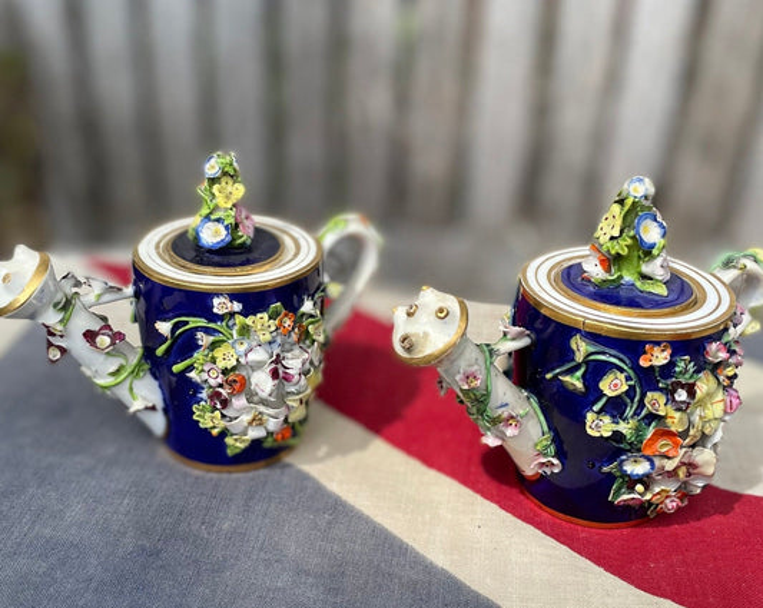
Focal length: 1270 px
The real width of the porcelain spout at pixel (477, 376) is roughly 1.1 in.
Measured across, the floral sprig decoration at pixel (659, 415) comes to 2.1 in.
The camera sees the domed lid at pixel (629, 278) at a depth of 15.6 in.
